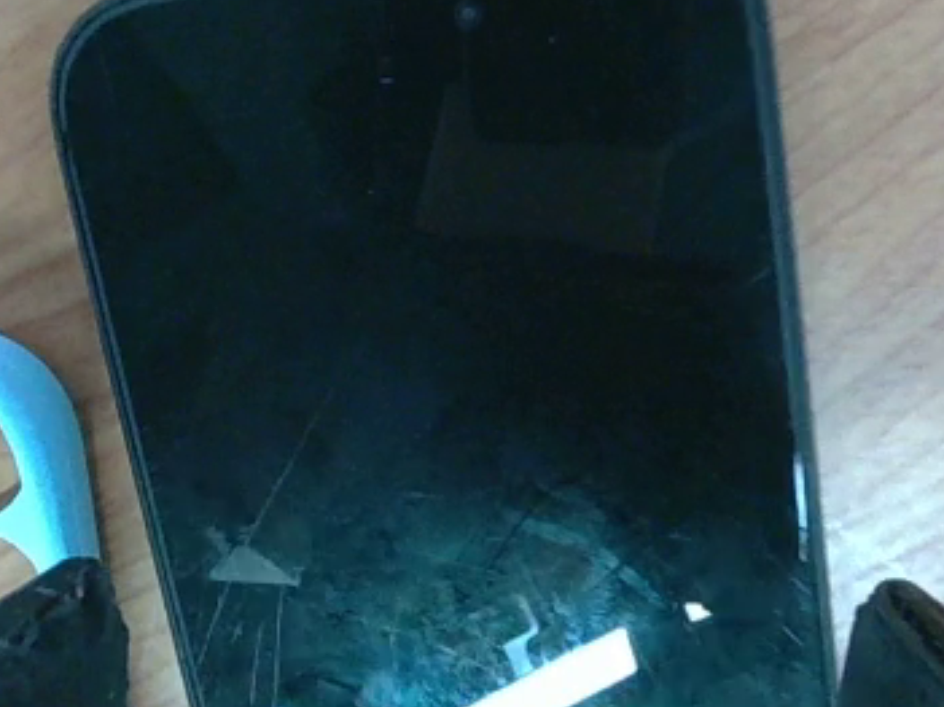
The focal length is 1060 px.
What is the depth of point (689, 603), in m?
0.112
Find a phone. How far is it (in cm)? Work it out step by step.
Pixel: (431, 205)
Edge pixels: (135, 471), (805, 391)
Apparent size = √((805 − 135)² + (471 − 391)²) = 675 px
True size ≈ 7.0 cm
Distance from the camera = focal length × true size ÷ apparent size = 1060 × 7.0 ÷ 675 = 11.0 cm
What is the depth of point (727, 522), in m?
0.110
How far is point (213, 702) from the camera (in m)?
0.116
